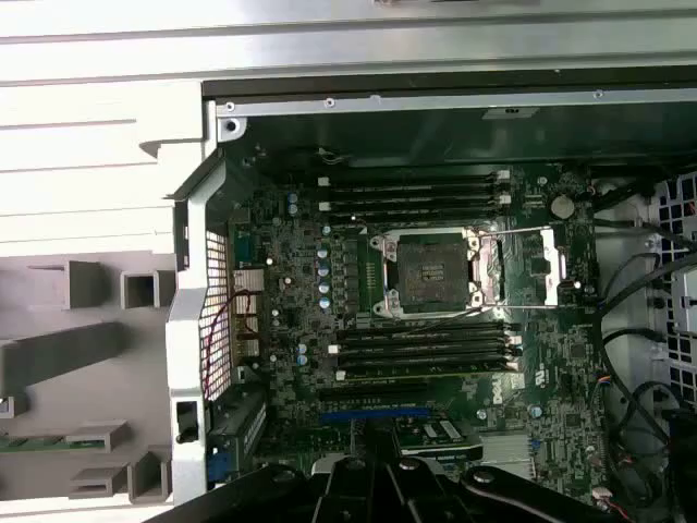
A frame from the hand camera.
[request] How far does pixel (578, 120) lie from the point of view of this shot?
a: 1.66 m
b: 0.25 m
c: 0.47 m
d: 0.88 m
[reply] b: 0.25 m
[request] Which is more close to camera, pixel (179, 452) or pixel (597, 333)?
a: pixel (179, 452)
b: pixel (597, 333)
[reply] a: pixel (179, 452)
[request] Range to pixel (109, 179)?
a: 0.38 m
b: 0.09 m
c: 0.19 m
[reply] a: 0.38 m
